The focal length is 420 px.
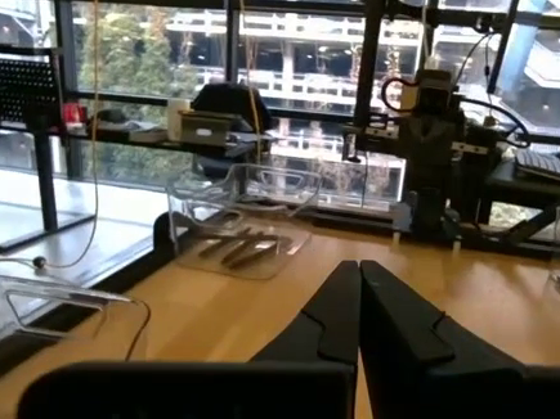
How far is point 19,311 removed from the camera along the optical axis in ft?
1.415

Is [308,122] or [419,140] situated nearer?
[419,140]

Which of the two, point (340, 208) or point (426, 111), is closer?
point (426, 111)

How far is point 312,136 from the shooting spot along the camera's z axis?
11.094ft

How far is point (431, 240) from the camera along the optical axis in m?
0.735

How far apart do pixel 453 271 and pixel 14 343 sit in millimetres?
553

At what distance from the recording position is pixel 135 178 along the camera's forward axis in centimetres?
389.2

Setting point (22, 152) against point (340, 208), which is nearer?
point (340, 208)

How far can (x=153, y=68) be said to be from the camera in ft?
11.934

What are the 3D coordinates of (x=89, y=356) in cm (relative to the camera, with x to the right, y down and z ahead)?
(-17.4, 13.6, 40.2)

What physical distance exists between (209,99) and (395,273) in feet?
7.196

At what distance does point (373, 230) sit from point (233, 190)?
0.300m

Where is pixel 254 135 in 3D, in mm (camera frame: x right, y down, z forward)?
(-143, -432, 2462)

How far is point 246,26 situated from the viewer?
10.951ft

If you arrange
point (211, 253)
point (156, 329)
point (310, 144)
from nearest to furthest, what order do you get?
1. point (156, 329)
2. point (211, 253)
3. point (310, 144)

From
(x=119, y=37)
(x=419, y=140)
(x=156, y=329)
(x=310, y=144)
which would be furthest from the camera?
(x=119, y=37)

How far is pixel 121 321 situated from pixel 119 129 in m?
2.069

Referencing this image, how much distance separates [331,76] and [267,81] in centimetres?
52.6

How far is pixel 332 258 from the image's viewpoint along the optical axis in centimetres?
65.0

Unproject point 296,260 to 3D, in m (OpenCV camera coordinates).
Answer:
(0.027, 0.077, 0.638)

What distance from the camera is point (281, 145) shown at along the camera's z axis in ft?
10.519

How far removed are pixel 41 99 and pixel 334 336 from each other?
2674mm

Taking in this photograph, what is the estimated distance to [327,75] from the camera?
10.728ft
